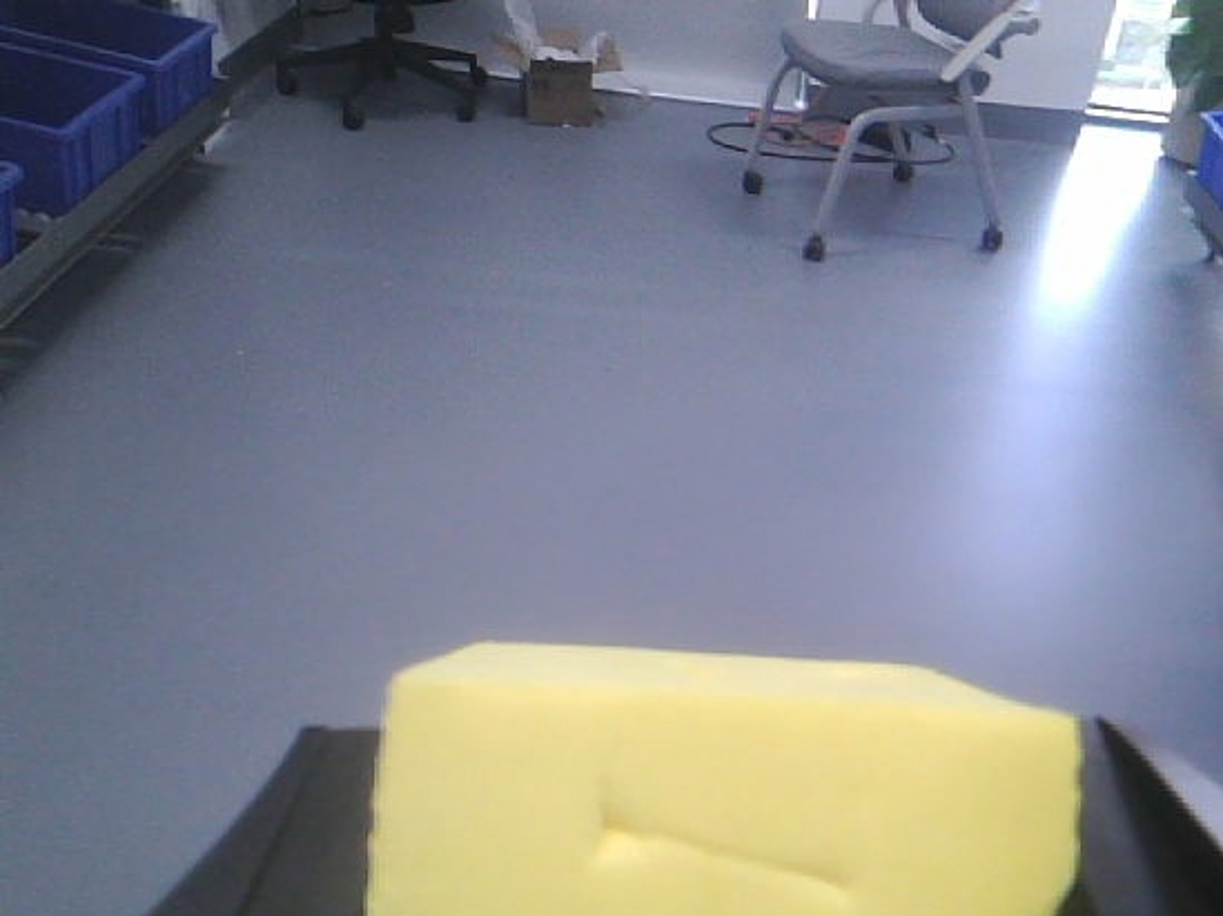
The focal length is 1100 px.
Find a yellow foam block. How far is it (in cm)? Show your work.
Pixel: (651, 859)
Edges: (373, 856), (1074, 856)
Size in pixels = 1074 - 373 = 701 px
Physical size ≈ 5.6 cm
Depth = focal length × physical size / size in pixels = 1100 × 5.6 / 701 = 8.8 cm
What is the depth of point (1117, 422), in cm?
220.4
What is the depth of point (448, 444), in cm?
195.2
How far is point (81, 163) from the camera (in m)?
2.04
